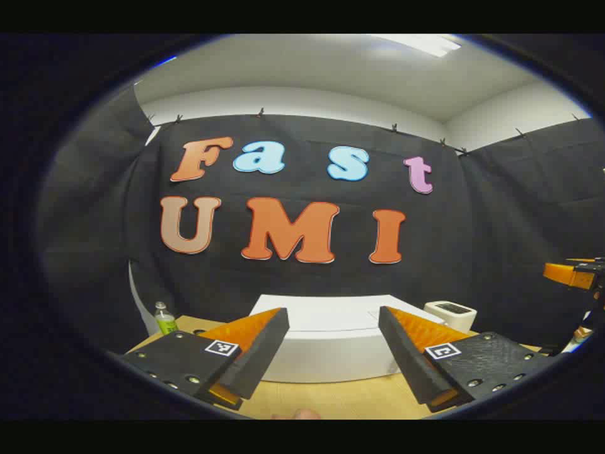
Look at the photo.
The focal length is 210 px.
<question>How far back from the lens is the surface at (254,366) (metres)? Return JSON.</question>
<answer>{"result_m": 0.076}</answer>
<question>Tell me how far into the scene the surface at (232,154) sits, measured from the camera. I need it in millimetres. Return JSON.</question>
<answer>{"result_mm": 959}</answer>
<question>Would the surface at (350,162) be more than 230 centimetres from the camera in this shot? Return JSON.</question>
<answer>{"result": false}</answer>
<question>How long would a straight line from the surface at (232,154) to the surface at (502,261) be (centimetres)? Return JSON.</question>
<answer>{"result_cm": 164.1}</answer>
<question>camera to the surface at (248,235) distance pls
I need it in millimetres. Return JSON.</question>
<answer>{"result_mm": 870}</answer>
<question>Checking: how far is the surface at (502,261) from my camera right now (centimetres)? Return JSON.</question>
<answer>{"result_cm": 68.9}</answer>
